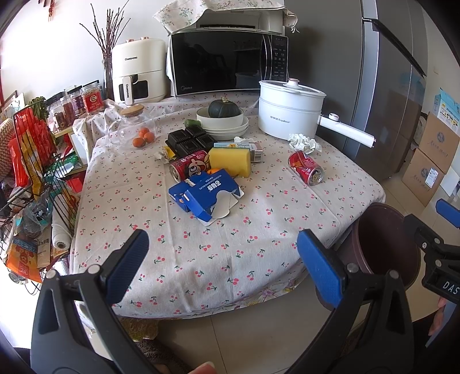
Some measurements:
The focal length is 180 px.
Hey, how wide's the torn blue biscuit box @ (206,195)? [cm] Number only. 11.0
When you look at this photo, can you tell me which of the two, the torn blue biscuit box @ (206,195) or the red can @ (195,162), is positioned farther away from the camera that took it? red can
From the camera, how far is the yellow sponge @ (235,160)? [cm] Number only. 37.0
